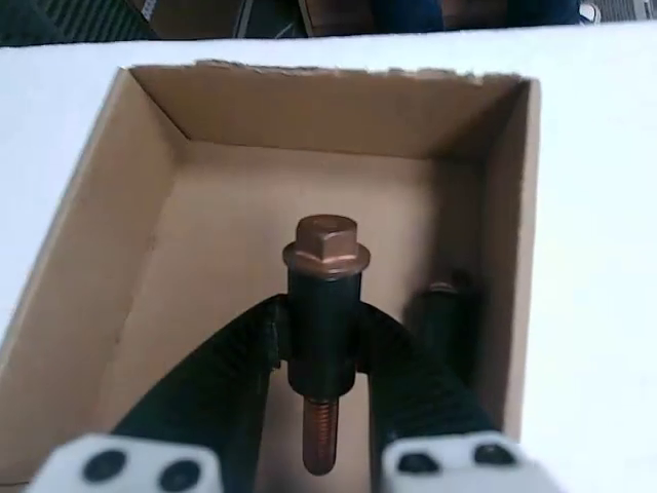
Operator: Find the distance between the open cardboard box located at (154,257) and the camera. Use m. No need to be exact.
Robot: 0.21m
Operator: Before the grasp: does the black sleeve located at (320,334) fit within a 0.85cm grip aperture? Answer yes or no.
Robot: no
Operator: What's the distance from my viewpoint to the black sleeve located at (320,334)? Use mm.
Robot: 121mm
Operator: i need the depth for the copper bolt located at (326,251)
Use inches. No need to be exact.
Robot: 4in
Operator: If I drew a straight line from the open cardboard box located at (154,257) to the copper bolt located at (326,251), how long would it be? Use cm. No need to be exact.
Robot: 12cm
